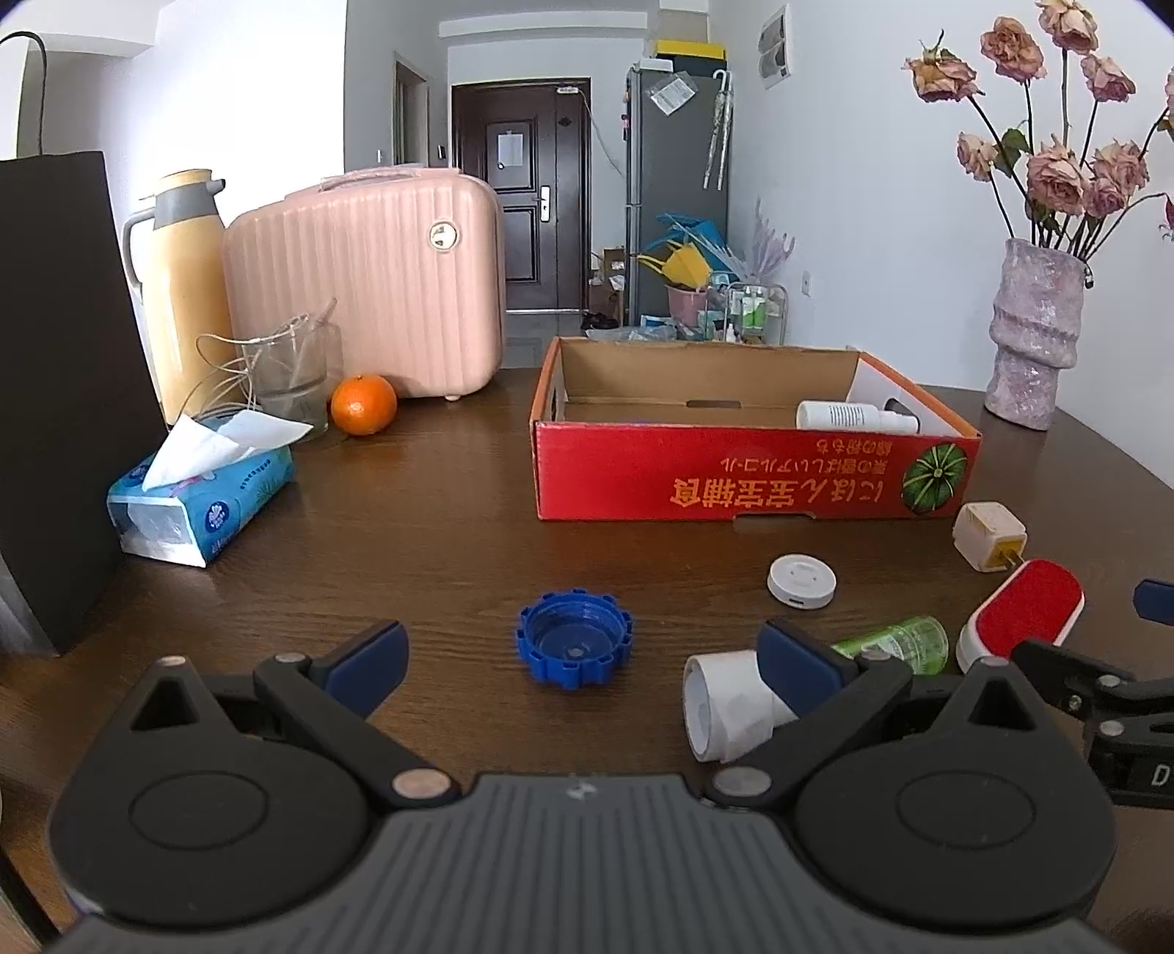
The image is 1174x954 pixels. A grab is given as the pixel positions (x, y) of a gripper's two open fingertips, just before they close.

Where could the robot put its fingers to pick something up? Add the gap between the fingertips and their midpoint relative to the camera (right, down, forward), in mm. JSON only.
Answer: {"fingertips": [[752, 572], [849, 600]], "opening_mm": 61, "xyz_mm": [127, 57, 300]}

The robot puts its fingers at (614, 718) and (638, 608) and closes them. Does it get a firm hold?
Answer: No

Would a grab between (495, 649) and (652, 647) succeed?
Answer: Yes

